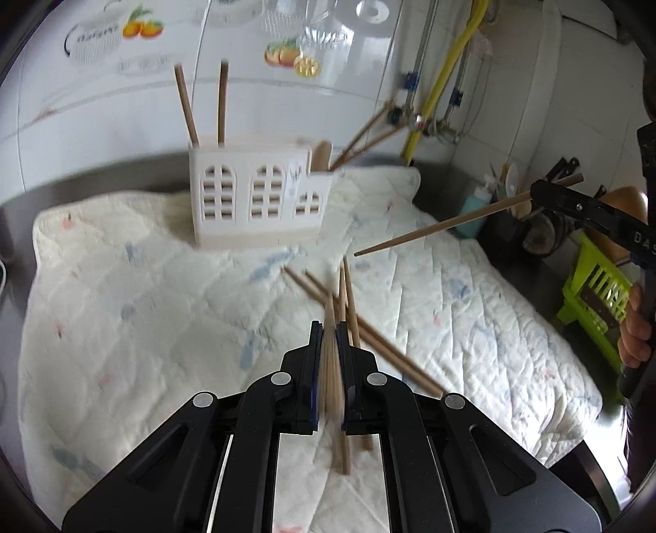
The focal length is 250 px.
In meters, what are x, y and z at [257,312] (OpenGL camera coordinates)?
(-0.077, -0.049, -0.254)

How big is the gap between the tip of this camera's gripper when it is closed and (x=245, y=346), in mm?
126

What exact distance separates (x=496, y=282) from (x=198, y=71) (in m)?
0.600

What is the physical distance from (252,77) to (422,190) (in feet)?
1.606

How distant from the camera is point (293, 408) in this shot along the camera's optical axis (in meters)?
0.071

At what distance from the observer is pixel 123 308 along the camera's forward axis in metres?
0.206

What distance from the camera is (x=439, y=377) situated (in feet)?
0.754

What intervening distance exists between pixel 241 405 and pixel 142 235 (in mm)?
354

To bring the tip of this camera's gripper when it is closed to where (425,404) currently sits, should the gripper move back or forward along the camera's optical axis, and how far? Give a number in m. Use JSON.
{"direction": "back", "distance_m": 0.061}

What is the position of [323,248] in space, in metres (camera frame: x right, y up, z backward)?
(-0.010, 0.024, -0.371)

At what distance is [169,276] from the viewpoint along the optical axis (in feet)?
0.856

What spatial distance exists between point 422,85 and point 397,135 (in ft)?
0.449

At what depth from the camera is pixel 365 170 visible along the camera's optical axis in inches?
18.11

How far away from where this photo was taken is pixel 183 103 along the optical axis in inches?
6.93

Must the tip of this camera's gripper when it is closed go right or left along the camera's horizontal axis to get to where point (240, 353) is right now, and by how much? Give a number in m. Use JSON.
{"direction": "left", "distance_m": 0.082}

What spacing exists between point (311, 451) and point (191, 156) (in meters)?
0.310

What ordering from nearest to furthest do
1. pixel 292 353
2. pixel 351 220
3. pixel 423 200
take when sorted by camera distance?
1. pixel 292 353
2. pixel 351 220
3. pixel 423 200

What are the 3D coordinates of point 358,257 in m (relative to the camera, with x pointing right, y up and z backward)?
(0.042, 0.011, -0.371)

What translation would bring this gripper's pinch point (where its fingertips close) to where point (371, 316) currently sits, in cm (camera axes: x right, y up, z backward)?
(4.7, -2.4, -15.3)

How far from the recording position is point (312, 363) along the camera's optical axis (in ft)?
0.289

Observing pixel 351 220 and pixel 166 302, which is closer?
pixel 166 302

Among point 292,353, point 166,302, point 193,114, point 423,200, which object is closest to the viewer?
point 292,353

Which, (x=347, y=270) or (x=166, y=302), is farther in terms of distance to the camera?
(x=347, y=270)

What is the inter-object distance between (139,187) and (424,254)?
474 millimetres

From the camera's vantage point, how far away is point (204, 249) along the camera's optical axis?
31.2 cm

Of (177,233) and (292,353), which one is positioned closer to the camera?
(292,353)

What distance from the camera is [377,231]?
0.445m
